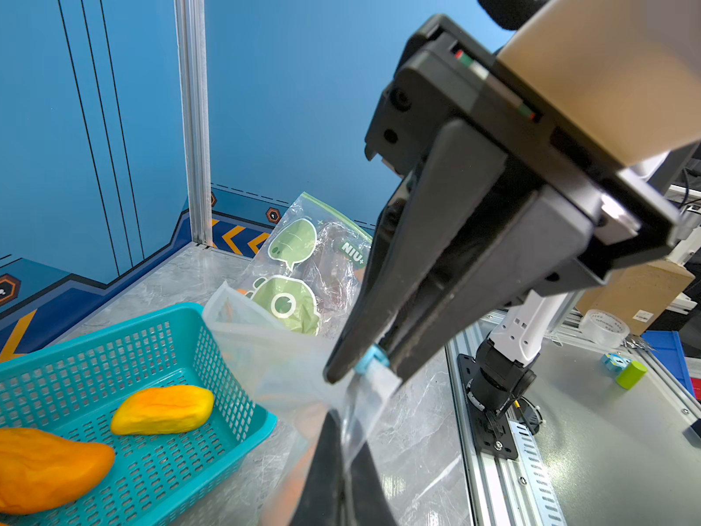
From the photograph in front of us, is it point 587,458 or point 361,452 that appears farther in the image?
point 587,458

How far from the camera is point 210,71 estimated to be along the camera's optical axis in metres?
0.685

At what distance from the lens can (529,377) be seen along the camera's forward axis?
50.0cm

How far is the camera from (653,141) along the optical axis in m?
0.077

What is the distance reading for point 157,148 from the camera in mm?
654

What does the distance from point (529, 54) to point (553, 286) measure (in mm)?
79

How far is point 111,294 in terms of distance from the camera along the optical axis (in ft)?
2.052

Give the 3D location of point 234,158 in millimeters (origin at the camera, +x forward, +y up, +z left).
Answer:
(774, 260, 311)

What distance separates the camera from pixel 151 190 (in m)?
0.665

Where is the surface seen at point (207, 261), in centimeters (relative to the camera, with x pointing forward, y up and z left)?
(77.1, 0.4, 38.1)

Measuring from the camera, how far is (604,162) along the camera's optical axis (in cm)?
8.9

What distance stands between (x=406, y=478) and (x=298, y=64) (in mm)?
771

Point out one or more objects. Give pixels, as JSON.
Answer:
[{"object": "teal basket", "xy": [219, 367]}]

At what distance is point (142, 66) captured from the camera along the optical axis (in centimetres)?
56.5

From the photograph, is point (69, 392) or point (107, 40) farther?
point (107, 40)

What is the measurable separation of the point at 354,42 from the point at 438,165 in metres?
0.678

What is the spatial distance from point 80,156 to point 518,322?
2.522ft

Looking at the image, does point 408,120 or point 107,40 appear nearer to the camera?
point 408,120
